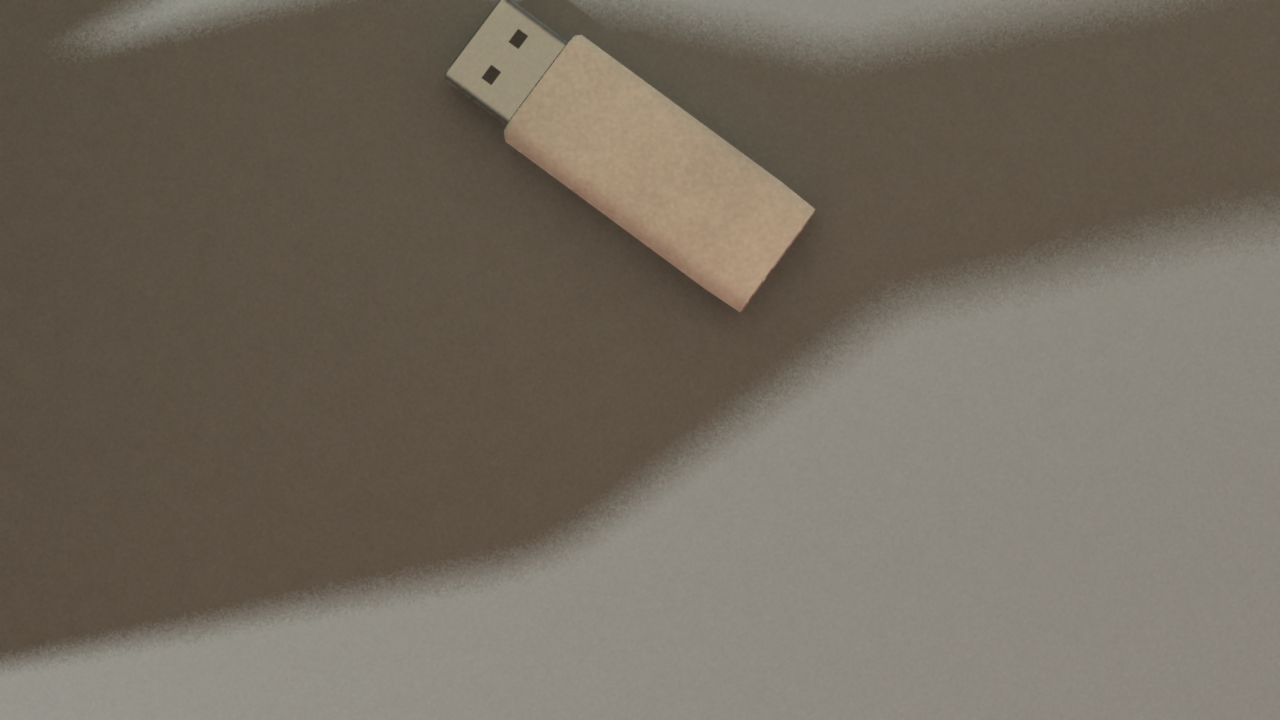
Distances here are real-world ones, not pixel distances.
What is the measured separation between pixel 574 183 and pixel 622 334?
0.91 inches

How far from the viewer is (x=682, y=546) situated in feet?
1.66

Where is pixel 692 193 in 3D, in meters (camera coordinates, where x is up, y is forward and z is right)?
(0.023, 0.500, 0.007)

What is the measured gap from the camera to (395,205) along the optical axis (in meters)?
0.51

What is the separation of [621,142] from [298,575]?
0.249ft

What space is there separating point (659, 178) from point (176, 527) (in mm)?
84

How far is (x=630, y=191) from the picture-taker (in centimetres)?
50.0

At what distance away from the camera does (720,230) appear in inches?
19.69

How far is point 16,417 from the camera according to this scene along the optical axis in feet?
1.67

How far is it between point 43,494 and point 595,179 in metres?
0.09

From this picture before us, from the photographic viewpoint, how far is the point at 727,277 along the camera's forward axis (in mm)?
500

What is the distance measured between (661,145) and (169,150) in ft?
0.23

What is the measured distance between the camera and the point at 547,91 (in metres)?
0.50

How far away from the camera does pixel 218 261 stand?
509 mm

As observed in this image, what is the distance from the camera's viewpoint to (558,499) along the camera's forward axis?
50.7 cm

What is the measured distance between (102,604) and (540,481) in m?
0.06

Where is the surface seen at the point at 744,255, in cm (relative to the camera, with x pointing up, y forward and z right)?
(1.4, 50.0, 1.4)

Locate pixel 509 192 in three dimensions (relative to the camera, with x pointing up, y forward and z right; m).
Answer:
(0.024, 0.510, -0.018)
